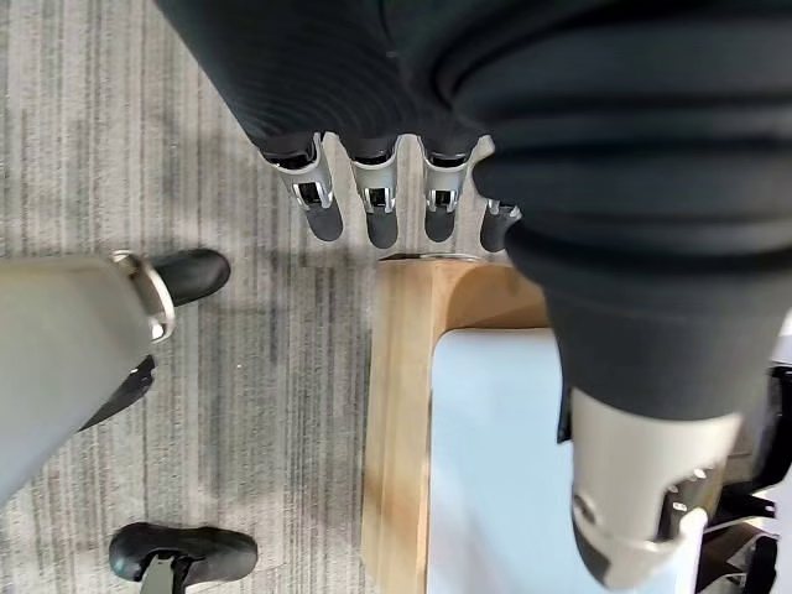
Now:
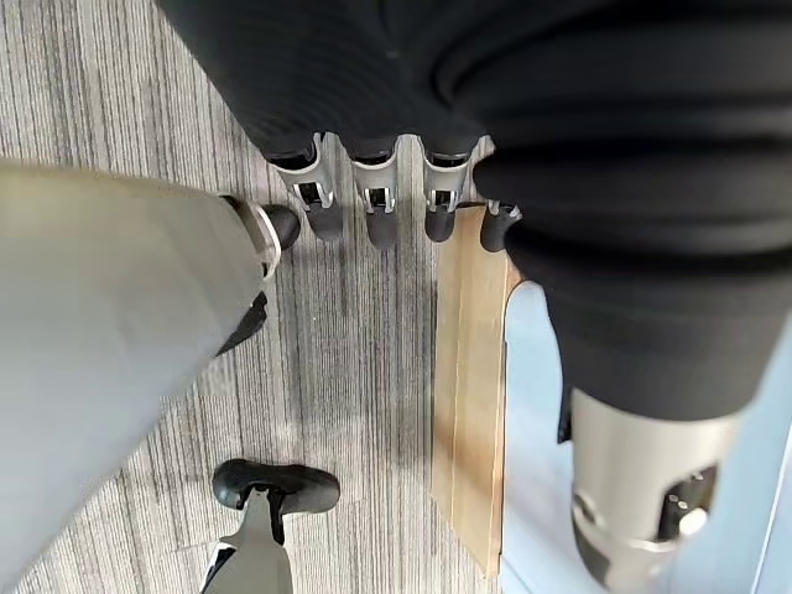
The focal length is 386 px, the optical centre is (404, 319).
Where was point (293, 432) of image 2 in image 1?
[208, 491]
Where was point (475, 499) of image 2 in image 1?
[402, 556]
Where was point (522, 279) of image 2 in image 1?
[447, 328]
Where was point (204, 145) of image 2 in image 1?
[130, 185]
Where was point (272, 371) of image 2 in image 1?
[188, 424]
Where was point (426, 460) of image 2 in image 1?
[355, 517]
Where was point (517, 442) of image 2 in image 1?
[442, 494]
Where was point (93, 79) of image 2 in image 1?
[14, 114]
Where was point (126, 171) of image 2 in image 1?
[39, 207]
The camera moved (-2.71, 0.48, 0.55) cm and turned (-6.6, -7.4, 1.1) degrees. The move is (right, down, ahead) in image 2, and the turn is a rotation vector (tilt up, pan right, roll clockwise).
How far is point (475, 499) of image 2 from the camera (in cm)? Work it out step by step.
In image 1: (402, 556)
Lens distortion: small
With the camera's turn undone = (402, 556) rotated by (6.6, 7.4, -1.1) degrees = (455, 500)
Disparity in x = 455 - 475 = -20 px
Pixels from centre = 455 - 404 = 51 px
Depth = (focal length * move right - pixels from centre * move ahead) / disparity = (386 * (-2.71) - 51 * 0.55) / (-20) = (-1046.06 - 28.05) / (-20) = -1074.11 / (-20) = 53.7 cm
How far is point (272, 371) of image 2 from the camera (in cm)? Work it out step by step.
In image 1: (188, 424)
Lens distortion: small
With the camera's turn undone = (188, 424) rotated by (6.6, 7.4, -1.1) degrees = (255, 376)
Disparity in x = 255 - 272 = -17 px
Pixels from centre = 255 - 404 = -149 px
Depth = (focal length * move right - pixels from centre * move ahead) / disparity = (386 * (-2.71) - (-149) * 0.55) / (-17) = (-1046.06 - (-81.95)) / (-17) = -964.11 / (-17) = 56.7 cm
